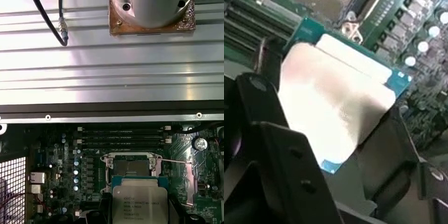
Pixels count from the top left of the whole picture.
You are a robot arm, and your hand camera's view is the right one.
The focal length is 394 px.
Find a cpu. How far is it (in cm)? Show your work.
Position in the image: (336, 100)
Endpoints: (285, 57), (372, 128)
Size in the image = sqrt((372 - 285)**2 + (128 - 57)**2) = 112 px
True size ~ 4.2 cm
Distance from the camera = focal length * true size / size in the image = 394 * 4.2 / 112 = 14.8 cm
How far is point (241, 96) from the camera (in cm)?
10.5
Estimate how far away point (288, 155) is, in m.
0.087
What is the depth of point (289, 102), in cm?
14.3
